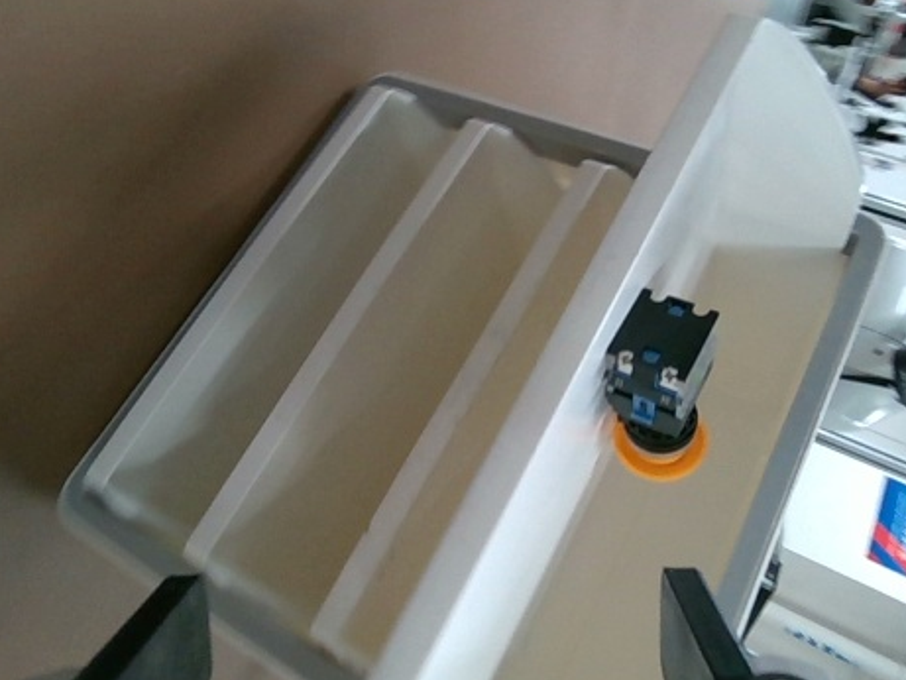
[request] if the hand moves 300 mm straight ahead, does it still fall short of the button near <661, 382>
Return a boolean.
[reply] False
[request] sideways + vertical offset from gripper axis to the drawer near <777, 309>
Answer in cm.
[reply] Move the gripper 15 cm right and 4 cm up.
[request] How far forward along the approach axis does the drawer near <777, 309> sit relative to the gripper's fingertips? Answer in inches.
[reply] 8 in more.
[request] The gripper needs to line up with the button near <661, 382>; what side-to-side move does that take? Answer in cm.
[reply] I'd say 7 cm right.
